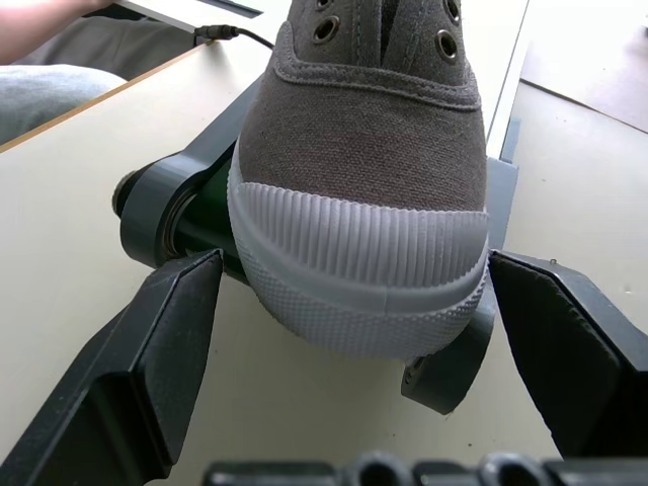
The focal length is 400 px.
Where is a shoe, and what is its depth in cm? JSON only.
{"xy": [356, 189], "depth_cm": 7.8}
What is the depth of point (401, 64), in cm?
8.1
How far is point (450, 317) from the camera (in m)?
0.080
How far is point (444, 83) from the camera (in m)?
0.084
